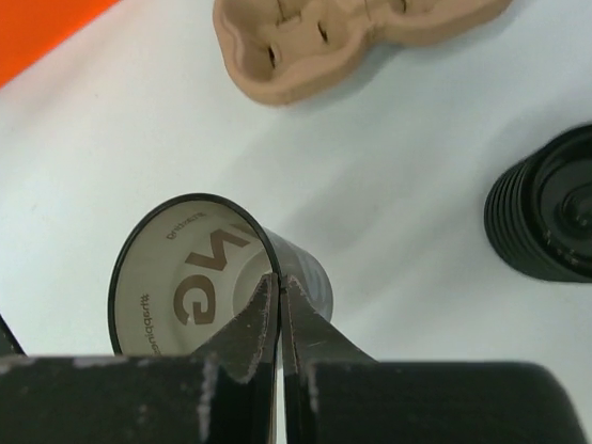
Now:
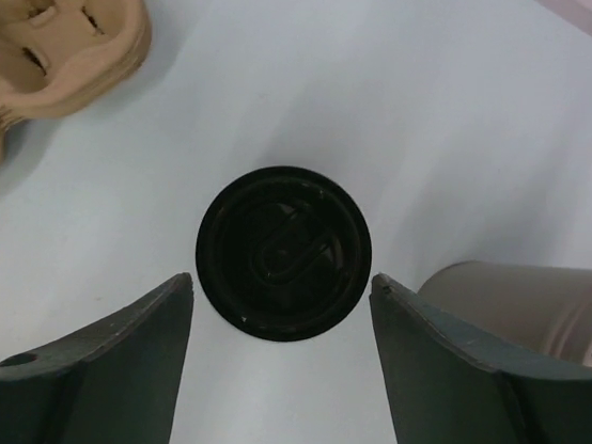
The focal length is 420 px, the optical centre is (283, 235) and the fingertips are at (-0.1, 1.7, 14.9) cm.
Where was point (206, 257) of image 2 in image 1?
[532, 181]
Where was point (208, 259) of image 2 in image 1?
[534, 183]
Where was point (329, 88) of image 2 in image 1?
out of view
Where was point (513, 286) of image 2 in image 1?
out of view
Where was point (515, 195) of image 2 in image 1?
out of view
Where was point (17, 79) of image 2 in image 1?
[394, 6]
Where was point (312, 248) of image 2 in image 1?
out of view
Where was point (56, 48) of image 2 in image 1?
out of view
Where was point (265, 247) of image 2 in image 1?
[582, 192]
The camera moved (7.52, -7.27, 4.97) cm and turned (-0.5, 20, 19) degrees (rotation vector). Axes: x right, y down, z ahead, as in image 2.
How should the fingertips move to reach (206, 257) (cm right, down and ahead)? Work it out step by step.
Same point in image 1: (532, 181)
Lens distortion: small
Corrected for the turn = (532, 181) rotated by (0.5, -20, -19) degrees = (338, 137)
Disparity in x = 338 - 206 = 132 px
Pixels from centre = 338 - 283 = 55 px
Depth = (focal length × move right - pixels from centre × move ahead) / disparity = (420 × 7.52 - 55 × 4.97) / 132 = (3158.4 - 273.35) / 132 = 2885.05 / 132 = 21.9 cm
Right of the camera = (x - centre x) × depth / focal length = (206 - 283) × 21.9 / 420 = -4.0 cm
Down from the camera = (y - centre y) × depth / focal length = (257 - 235) × 21.9 / 420 = 1.1 cm
Offset = (right, down, depth) - fingertips = (-4.0, 1.1, 21.9) - (-0.1, 1.7, 14.9) = (-3.9, -0.6, 7.0) cm
Would the fingertips close on that exact spot? no
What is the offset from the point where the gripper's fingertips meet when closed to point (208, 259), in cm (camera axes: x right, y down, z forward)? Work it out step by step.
Same point in image 1: (534, 183)
Lens distortion: small
Corrected for the turn = (534, 183) rotated by (0.5, -20, -19) degrees = (340, 138)
Disparity in x = 340 - 208 = 132 px
Pixels from centre = 340 - 283 = 57 px
Depth = (focal length × move right - pixels from centre × move ahead) / disparity = (420 × 7.52 - 57 × 4.97) / 132 = (3158.4 - 283.29) / 132 = 2875.11 / 132 = 21.8 cm
Right of the camera = (x - centre x) × depth / focal length = (208 - 283) × 21.8 / 420 = -3.9 cm
Down from the camera = (y - centre y) × depth / focal length = (259 - 235) × 21.8 / 420 = 1.2 cm
Offset = (right, down, depth) - fingertips = (-3.9, 1.2, 21.8) - (-0.1, 1.7, 14.9) = (-3.8, -0.5, 6.9) cm
Would the fingertips close on that exact spot? no
